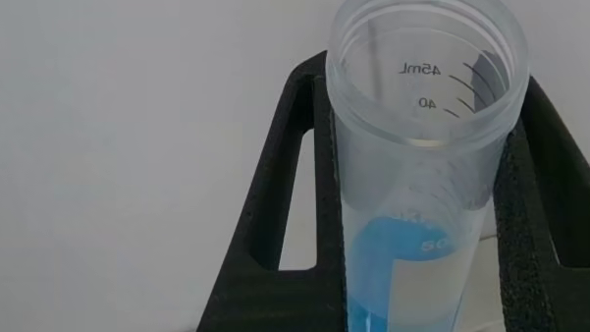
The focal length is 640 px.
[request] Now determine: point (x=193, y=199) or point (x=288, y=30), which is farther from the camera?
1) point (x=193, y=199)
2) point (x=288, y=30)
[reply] 1
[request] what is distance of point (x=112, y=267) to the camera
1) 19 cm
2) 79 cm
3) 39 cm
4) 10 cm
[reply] 3
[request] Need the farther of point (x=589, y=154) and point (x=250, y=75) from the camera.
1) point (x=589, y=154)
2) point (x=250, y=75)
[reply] 1
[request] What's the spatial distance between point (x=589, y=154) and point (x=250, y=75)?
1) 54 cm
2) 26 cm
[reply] 2
